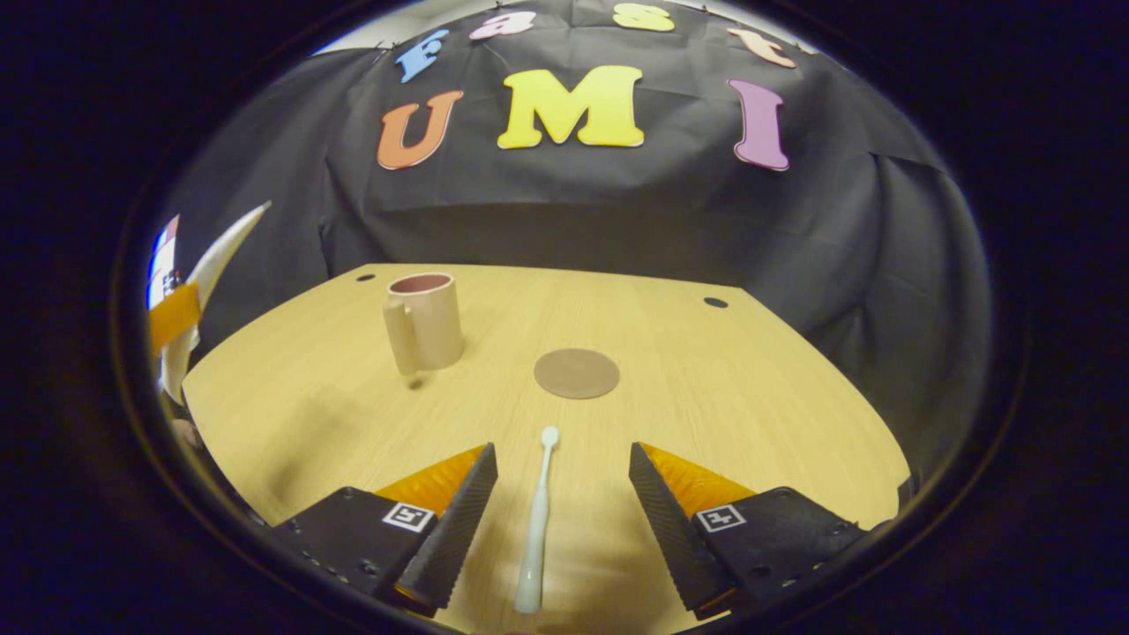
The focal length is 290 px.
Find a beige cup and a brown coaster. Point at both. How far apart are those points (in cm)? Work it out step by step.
Beige cup: pixel (424, 319), depth ≈ 25.6 cm
Brown coaster: pixel (577, 373), depth ≈ 29.6 cm
Difference in the image plane ≈ 16.4 cm
Depth difference = 29.6 - 25.6 = 4.0 cm
Total distance = √(difference in the image plane² + depth difference²) = √(16.4² + 4.0²) = 16.9 cm
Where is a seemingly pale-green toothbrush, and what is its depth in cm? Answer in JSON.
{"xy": [537, 520], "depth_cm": 13.9}
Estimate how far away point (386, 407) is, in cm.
22.3
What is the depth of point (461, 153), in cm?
59.1
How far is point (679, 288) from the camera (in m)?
0.595
